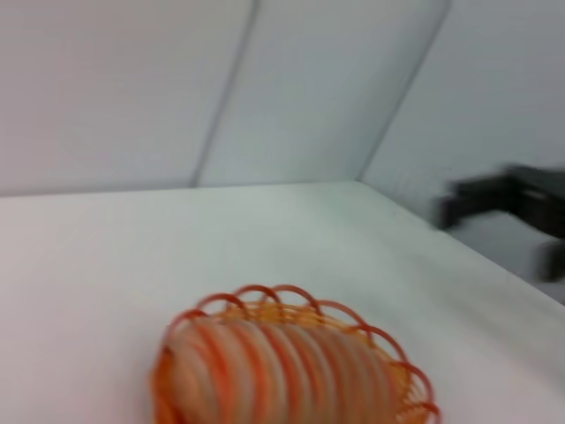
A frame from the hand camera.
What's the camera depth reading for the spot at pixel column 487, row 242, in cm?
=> 78.6 centimeters
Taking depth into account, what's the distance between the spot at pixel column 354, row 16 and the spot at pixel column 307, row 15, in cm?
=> 8.7 centimeters
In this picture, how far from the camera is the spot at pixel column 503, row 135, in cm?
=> 75.3 centimeters
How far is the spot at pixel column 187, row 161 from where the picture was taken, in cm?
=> 52.6 centimeters
